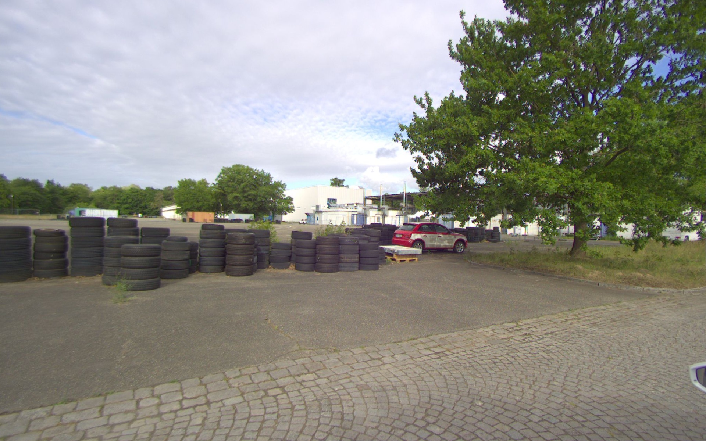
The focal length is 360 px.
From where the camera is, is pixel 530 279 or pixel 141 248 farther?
pixel 530 279

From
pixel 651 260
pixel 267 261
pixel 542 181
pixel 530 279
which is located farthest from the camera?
pixel 651 260

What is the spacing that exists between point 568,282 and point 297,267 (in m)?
7.20

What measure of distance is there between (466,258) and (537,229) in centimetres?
510

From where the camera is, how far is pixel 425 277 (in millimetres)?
9067

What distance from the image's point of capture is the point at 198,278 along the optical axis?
7.98 meters

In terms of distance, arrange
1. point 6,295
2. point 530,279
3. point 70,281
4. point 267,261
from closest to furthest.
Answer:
1. point 6,295
2. point 70,281
3. point 530,279
4. point 267,261

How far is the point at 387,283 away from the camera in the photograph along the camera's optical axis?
8.11 meters

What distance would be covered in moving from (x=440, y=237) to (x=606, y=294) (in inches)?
384

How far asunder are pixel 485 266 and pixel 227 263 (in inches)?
311

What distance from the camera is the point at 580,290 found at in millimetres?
8208

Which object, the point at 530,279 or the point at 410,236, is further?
the point at 410,236

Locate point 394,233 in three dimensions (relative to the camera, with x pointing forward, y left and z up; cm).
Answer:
(1747, -186, -47)

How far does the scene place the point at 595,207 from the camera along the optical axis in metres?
9.05

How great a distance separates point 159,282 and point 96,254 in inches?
89.3

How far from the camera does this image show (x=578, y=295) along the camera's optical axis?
748cm

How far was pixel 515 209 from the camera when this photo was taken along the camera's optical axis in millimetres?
11080

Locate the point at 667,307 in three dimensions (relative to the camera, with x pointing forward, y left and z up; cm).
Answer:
(682, -589, -152)

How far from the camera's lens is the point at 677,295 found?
8.10 metres

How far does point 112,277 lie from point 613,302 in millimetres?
9975

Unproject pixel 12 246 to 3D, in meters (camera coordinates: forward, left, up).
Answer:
(7.46, 7.07, -0.47)

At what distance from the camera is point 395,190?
76.8 meters

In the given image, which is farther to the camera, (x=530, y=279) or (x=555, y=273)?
(x=555, y=273)
